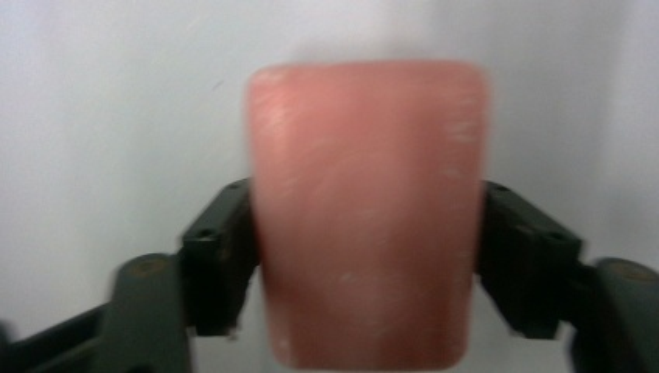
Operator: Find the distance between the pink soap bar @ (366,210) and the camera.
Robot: About 6.5 cm.
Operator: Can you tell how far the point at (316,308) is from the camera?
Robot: Somewhere near 7.1 cm.
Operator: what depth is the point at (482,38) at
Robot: About 9.3 cm.
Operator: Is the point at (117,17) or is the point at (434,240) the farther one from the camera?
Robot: My answer is the point at (117,17).
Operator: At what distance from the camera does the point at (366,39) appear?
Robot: 9.3 cm.
